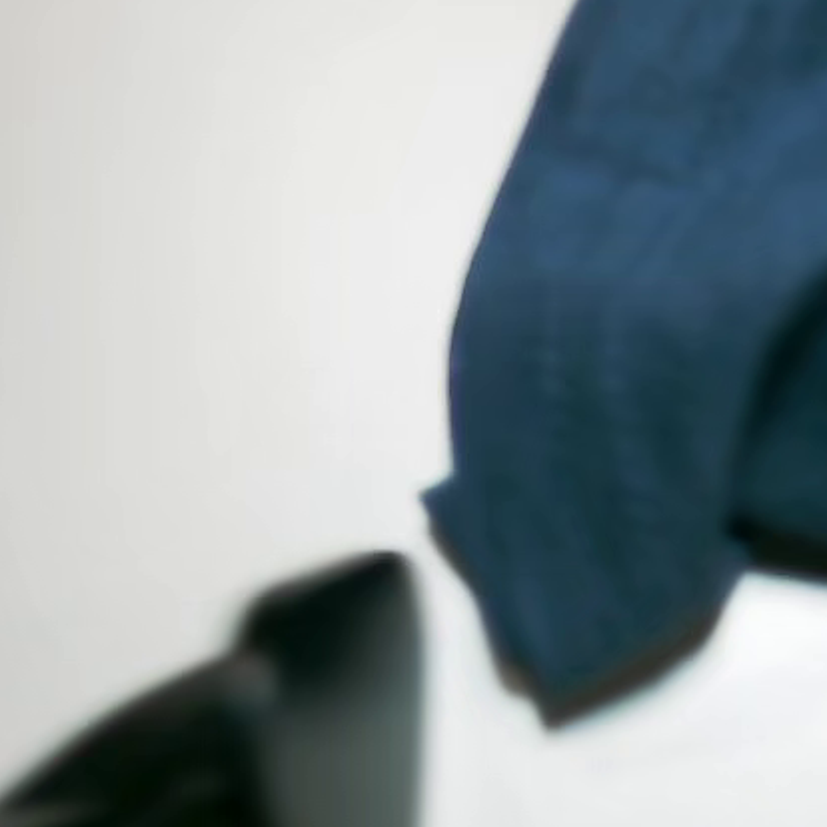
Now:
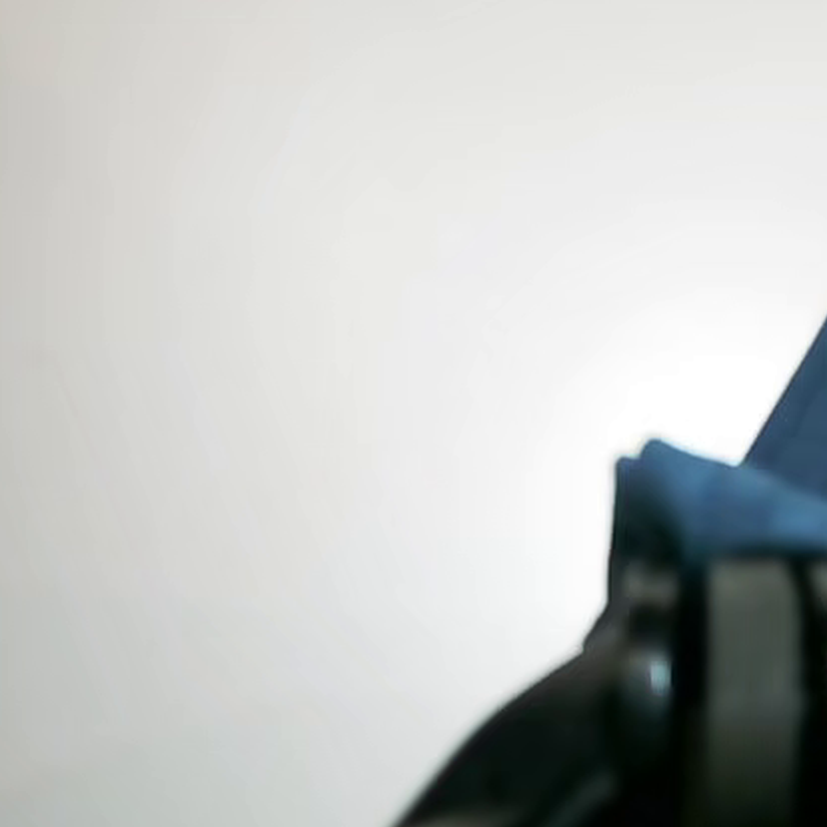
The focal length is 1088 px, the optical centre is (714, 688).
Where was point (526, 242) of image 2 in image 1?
[60, 324]
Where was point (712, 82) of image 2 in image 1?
out of view
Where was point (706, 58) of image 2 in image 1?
out of view
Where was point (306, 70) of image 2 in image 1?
out of view
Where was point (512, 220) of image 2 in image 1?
[35, 281]
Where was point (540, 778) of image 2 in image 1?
on the gripper
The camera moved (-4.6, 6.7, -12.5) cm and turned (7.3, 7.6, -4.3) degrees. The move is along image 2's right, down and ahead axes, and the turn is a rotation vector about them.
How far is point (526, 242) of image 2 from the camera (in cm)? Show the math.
Match in image 1: (60, 324)
Lens distortion: small
Corrected for the turn = (60, 324) rotated by (-7.3, -7.6, 4.3) degrees = (-97, 391)
Disparity in x = -97 - 526 = -623 px
Pixels from centre = -97 - 714 = -811 px
Depth = (focal length * move right - pixels from centre * move ahead) / disparity = (1088 * (-4.6) - (-811) * (-12.5)) / (-623) = (-5004.8 - 10137.5) / (-623) = -15142.3 / (-623) = 24.3 cm
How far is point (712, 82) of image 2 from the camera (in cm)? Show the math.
Match in image 1: out of view, so can't triangulate
Depth by eye: about 26.1 cm
